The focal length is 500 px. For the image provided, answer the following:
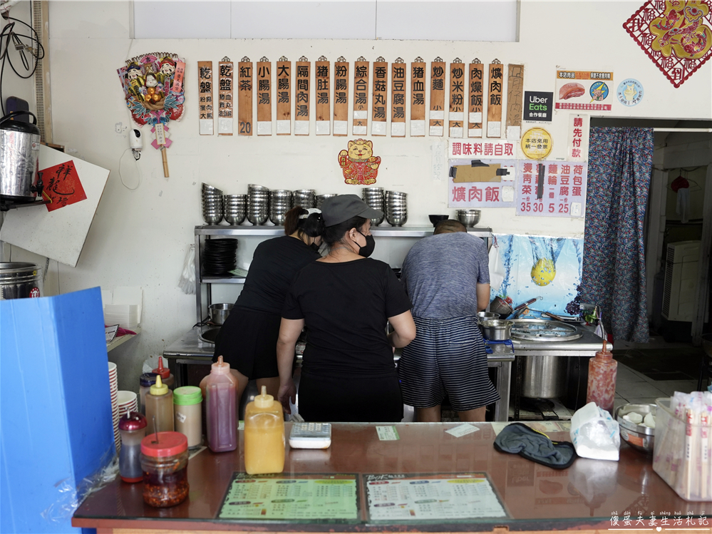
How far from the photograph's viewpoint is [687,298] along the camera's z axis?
6.39m

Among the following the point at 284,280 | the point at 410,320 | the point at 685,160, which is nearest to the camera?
the point at 410,320

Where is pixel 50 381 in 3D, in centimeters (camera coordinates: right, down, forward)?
(-76, 29, 125)

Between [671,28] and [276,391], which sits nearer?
[276,391]

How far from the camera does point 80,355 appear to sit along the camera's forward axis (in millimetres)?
1336

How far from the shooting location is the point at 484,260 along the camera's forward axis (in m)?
3.00

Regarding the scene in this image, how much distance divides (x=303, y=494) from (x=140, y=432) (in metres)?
0.47

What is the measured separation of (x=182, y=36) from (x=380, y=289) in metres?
2.82

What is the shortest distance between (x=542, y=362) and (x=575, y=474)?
2140 mm

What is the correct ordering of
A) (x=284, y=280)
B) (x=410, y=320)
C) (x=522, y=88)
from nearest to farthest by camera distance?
1. (x=410, y=320)
2. (x=284, y=280)
3. (x=522, y=88)

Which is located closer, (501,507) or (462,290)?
(501,507)

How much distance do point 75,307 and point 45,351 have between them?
0.14 metres

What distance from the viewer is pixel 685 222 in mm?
6581

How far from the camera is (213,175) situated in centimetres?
379

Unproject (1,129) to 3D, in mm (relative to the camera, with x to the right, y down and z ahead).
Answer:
(-1887, -733, 2682)

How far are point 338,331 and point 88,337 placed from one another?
37.1 inches

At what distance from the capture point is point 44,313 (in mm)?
1246

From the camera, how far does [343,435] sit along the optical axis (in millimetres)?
1729

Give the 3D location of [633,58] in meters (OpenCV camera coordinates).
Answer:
(2.09, -1.57, 3.79)

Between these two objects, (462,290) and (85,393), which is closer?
(85,393)

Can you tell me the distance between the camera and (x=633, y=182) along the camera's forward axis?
4.35 metres

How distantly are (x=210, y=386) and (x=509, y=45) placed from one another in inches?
134

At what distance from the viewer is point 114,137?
377 cm
